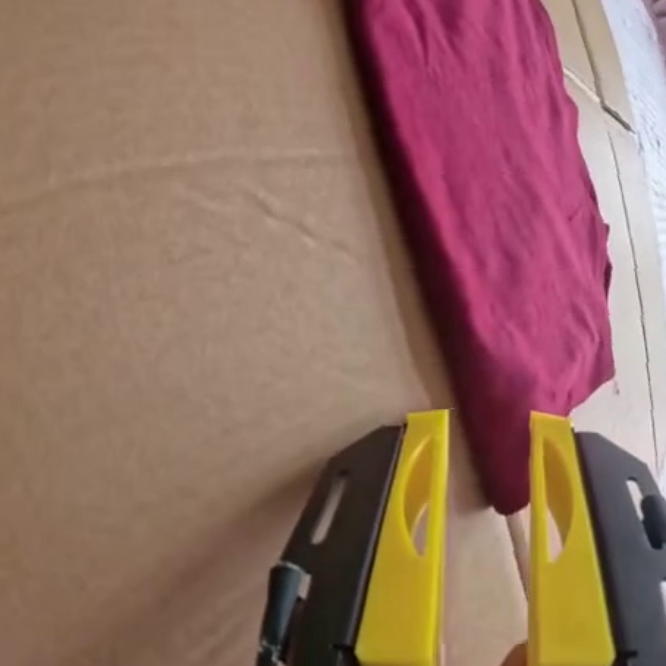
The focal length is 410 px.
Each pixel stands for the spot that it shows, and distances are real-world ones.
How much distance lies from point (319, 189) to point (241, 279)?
7.6cm

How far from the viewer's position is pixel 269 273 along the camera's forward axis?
22.8cm

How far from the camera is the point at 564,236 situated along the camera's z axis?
418 millimetres

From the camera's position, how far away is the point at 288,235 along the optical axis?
0.777 feet

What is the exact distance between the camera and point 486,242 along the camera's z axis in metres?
0.315

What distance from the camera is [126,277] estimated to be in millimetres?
187

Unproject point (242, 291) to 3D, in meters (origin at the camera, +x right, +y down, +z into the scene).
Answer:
(-0.047, -0.022, 0.218)

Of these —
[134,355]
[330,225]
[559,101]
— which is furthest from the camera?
[559,101]

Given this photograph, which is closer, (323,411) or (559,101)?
(323,411)

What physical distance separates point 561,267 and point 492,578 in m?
0.332

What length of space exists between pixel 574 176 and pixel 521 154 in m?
0.156

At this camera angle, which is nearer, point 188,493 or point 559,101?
point 188,493

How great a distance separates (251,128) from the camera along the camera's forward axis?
0.233 m

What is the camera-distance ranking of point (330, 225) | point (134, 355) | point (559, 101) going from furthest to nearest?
point (559, 101) > point (330, 225) > point (134, 355)

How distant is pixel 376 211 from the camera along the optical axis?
27.7 cm

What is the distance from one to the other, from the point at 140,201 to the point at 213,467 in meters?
0.129

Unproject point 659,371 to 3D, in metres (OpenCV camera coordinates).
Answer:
(0.851, 0.072, 0.852)

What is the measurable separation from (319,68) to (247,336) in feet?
0.612

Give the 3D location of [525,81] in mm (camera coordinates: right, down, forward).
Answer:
(203, -319, 427)

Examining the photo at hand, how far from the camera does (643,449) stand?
70.6cm

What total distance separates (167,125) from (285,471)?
7.52 inches

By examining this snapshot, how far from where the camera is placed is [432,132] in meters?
0.302

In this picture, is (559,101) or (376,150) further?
(559,101)
